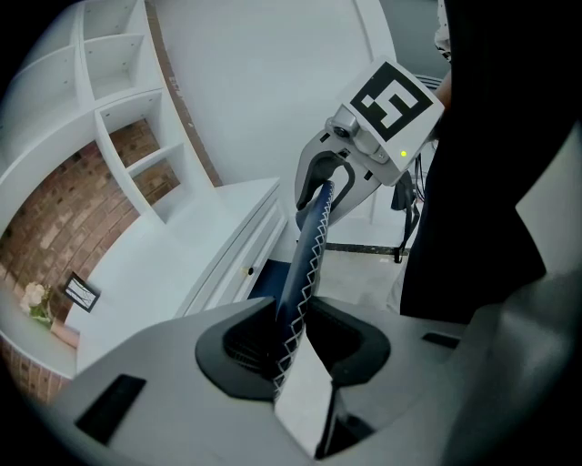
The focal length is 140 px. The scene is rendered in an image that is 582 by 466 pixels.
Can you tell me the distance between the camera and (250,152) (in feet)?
2.450

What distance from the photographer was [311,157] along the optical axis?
162 mm

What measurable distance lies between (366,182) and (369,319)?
0.129 metres

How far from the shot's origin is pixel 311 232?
0.437ft

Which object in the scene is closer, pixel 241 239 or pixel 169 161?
pixel 241 239

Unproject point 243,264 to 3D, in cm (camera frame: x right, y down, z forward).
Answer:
(-11.1, 8.1, 31.6)

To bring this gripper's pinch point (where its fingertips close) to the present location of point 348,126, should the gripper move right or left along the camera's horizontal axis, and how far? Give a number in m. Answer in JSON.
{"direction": "right", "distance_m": 0.043}

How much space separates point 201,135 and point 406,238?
1.536 meters

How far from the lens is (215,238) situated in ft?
0.933

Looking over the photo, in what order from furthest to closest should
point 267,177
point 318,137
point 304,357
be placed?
point 267,177 → point 304,357 → point 318,137

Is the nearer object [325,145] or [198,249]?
[325,145]

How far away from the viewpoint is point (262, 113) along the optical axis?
22.13 inches

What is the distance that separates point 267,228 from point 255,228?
53mm

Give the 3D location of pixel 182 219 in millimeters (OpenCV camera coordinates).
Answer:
(-386, -41, 421)

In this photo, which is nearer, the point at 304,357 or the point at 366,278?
the point at 304,357

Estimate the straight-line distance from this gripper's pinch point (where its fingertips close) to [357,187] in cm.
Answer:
12.6

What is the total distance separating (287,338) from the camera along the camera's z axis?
8.2 cm

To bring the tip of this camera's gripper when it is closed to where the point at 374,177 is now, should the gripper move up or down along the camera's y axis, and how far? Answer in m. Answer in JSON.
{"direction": "up", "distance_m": 0.110}

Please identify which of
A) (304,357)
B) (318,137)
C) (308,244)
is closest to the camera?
(308,244)

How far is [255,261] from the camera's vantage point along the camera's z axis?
1.214ft

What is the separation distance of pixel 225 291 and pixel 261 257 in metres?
0.146

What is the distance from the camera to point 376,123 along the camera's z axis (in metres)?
0.081

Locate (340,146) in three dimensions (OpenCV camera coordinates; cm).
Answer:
(5.7, -9.4, 13.4)

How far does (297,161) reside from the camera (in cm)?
70.2

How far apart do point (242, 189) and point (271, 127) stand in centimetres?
41.8

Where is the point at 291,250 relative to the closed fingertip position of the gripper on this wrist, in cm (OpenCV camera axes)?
(0.3, 5.0, 60.1)

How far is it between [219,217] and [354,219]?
77.6 centimetres
